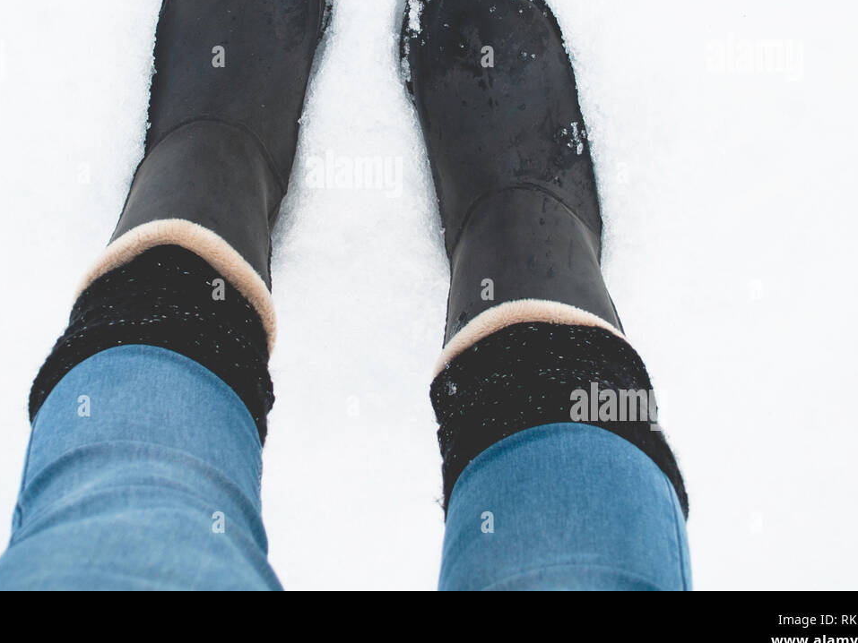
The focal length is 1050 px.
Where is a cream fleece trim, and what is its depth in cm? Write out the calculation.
Position in the image: (197, 247)
Opposite edges: (117, 237), (267, 287)
Size in pixels = √((267 - 117)² + (287 - 237)²) = 158 px
Real size ≈ 9.4 cm
Distance from the camera = focal length · real size / size in pixels = 1050 · 9.4 / 158 = 62.5 cm
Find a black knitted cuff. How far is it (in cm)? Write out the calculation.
Position in the image: (545, 393)
Opposite edges: (431, 393), (653, 396)
Size in pixels = √((653 - 431)² + (396 - 393)²) = 222 px
Real size ≈ 12.4 cm
Distance from the camera = focal length · real size / size in pixels = 1050 · 12.4 / 222 = 58.6 cm
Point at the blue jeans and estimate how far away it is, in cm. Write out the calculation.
Position in the image: (202, 497)
Opposite edges: (27, 474), (680, 520)
Size in pixels = √((680 - 27)² + (520 - 474)²) = 655 px
Real size ≈ 33.2 cm
Distance from the camera = focal length · real size / size in pixels = 1050 · 33.2 / 655 = 53.2 cm
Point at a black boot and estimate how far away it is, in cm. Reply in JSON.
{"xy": [513, 215], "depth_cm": 76.1}
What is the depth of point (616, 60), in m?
0.813
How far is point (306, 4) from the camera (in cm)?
82.7
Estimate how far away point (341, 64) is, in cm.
83.6
